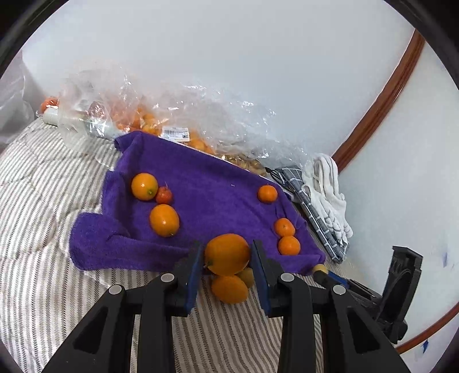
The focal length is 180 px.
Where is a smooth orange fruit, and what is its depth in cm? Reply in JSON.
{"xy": [165, 222], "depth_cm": 17.1}
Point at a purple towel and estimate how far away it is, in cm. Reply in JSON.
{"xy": [215, 200], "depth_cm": 28.9}
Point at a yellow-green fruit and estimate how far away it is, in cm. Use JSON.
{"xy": [246, 275], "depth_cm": 18.4}
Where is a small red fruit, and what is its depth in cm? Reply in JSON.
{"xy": [165, 194], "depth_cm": 21.0}
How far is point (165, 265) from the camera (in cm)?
14.8
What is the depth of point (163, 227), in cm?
17.0
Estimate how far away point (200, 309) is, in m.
0.15
